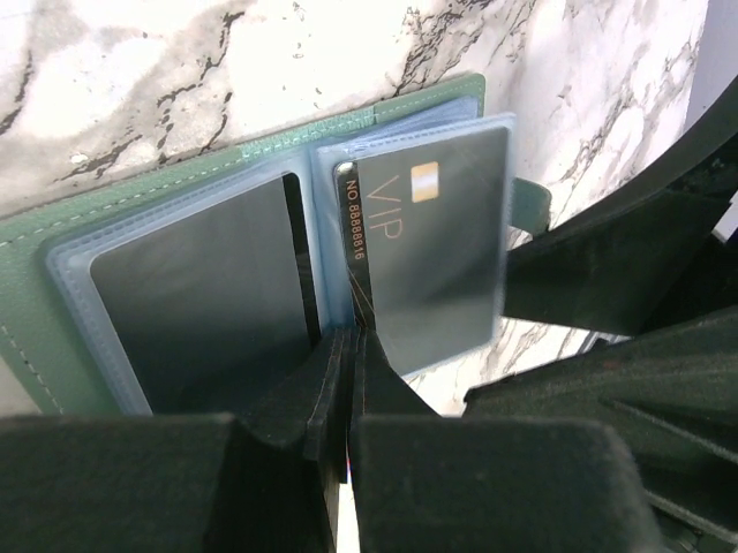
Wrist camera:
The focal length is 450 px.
distance from camera to the spot at column 495, row 113?
Answer:
18.4 cm.
Please determine how far apart the spot at column 641, row 114 and the spot at column 495, row 113 are.
Answer:
20.9 cm.
Which one's further back, the spot at column 436, row 347 or the spot at column 641, row 114?
Answer:
The spot at column 641, row 114.
quick check: the spot at column 414, row 293 or the spot at column 720, row 42 closer to cam?
Answer:
The spot at column 414, row 293.
Do you think the spot at column 582, row 81 or the spot at column 352, row 68 is closer to the camera?
Answer:
The spot at column 352, row 68.
